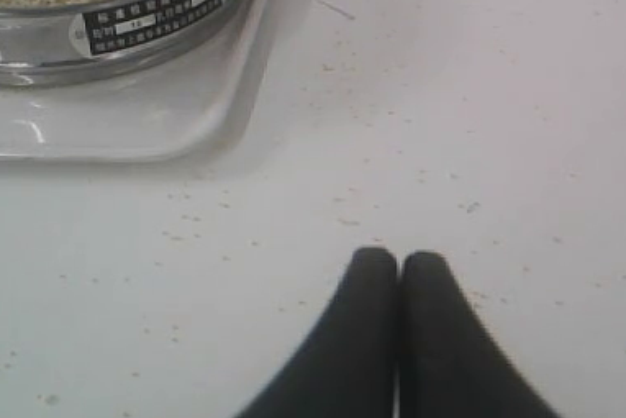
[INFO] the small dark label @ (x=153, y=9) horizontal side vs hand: left
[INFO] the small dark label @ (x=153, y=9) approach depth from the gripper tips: 30.4 centimetres
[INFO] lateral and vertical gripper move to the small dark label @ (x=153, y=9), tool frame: left by 12.2 centimetres, then down by 3.2 centimetres
